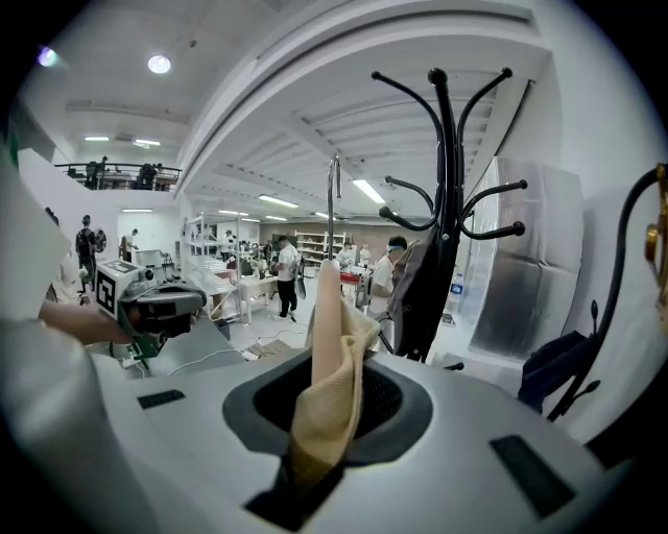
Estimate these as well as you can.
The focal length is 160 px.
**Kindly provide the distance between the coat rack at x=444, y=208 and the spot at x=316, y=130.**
198.5 centimeters

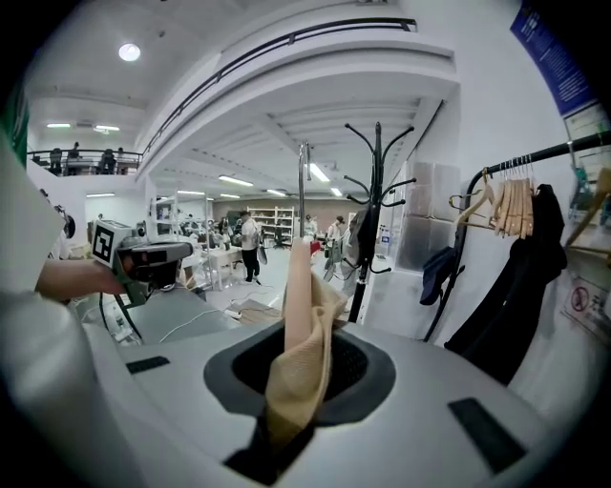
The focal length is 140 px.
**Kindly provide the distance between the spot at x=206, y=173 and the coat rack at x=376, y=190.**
508.6 centimeters

